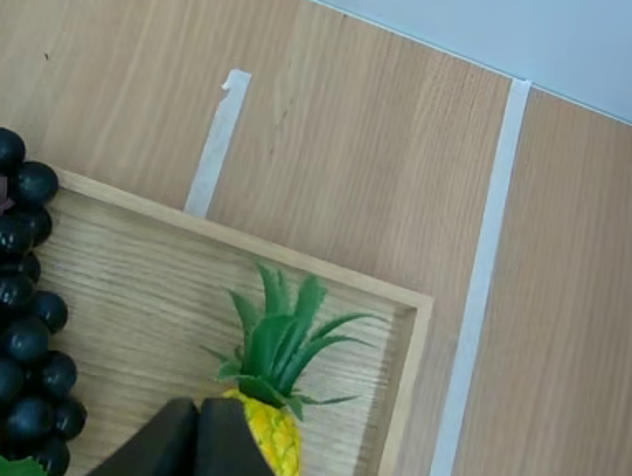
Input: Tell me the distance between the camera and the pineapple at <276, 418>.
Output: Approximately 27.0 centimetres.
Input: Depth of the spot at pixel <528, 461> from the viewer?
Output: Approximately 35.7 centimetres.
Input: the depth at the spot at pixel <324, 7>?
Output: Approximately 38.1 centimetres.
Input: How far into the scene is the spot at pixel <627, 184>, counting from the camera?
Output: Approximately 40.9 centimetres.
